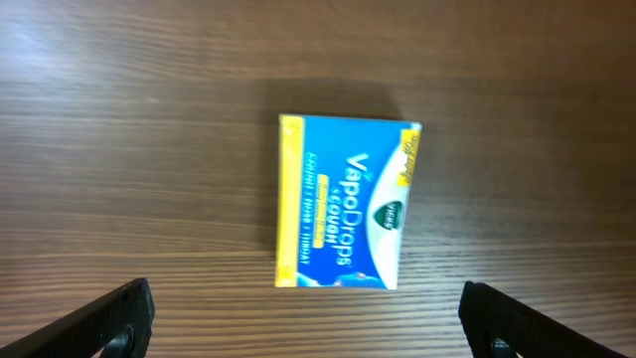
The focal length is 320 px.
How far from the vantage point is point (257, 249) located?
0.234 meters

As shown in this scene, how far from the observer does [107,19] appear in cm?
18.7

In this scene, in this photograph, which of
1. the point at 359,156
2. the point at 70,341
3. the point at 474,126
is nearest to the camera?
the point at 70,341

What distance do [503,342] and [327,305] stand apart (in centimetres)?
18.8

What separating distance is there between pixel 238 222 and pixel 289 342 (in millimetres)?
112

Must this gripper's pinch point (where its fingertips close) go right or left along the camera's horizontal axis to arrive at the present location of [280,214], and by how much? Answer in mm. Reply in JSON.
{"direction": "left", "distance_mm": 21}

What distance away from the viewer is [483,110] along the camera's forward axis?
0.714ft

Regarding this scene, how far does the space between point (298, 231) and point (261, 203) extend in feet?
0.134

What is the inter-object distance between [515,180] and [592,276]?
11.8 cm

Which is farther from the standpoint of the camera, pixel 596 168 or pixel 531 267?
pixel 531 267

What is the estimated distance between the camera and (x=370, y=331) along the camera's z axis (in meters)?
0.262

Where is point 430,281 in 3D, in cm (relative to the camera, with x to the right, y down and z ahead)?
(9.1, 8.2, 25.3)

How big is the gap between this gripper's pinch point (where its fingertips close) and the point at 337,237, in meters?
0.106

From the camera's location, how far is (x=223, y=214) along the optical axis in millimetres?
225

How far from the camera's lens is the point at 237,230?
0.229m

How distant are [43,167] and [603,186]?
0.396 metres

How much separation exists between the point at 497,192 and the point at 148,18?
0.848 ft

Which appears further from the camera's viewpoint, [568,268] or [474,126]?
[568,268]

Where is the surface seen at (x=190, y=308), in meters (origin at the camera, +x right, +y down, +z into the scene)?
(-0.095, 0.100, 0.245)

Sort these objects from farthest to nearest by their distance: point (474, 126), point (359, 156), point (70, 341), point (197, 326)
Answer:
point (197, 326)
point (474, 126)
point (359, 156)
point (70, 341)

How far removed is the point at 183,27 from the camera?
19.1cm

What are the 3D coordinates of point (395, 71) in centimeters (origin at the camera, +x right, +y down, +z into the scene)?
(5.1, -6.8, 20.6)

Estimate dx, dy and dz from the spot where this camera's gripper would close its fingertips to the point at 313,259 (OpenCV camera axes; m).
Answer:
(-0.001, 0.016, 0.109)

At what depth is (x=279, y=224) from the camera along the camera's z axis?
0.199 metres

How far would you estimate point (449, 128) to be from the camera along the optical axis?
219 mm

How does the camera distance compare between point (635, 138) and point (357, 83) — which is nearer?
point (357, 83)

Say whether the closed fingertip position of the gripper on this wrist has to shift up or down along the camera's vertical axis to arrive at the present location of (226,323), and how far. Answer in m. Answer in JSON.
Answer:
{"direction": "down", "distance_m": 0.079}
